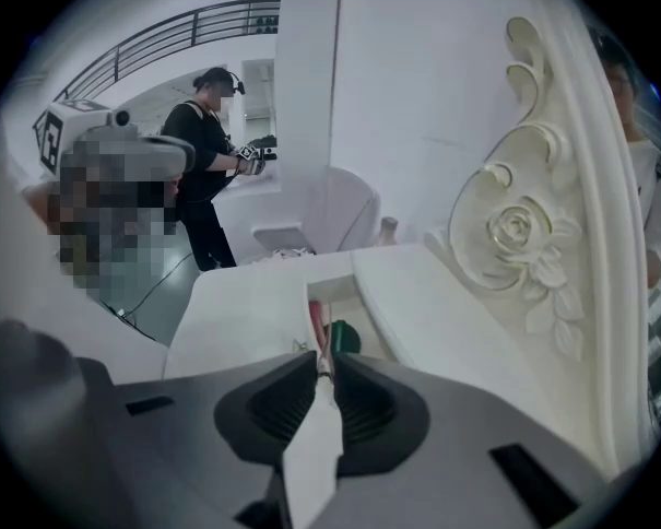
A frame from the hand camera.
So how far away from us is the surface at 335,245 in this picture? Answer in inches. Maybe 23 in.
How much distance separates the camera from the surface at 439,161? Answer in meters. It's roughly 0.22 m from the lens.
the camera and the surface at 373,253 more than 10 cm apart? Yep.
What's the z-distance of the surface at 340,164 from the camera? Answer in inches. 25 in from the camera.
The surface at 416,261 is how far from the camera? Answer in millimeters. Maybe 217 mm.
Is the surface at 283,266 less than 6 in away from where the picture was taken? Nope.
